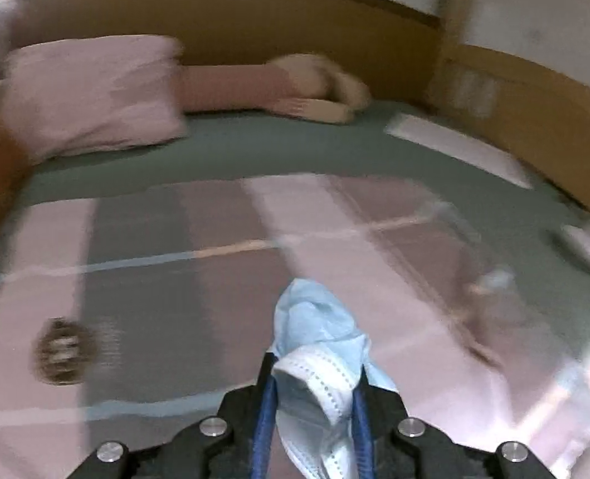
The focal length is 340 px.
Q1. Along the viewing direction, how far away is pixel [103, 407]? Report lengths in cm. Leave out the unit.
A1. 24.3

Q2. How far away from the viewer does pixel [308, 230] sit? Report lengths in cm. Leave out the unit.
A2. 51.3

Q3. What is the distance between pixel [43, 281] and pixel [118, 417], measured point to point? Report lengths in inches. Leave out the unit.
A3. 8.8

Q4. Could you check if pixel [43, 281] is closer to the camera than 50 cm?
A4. Yes.

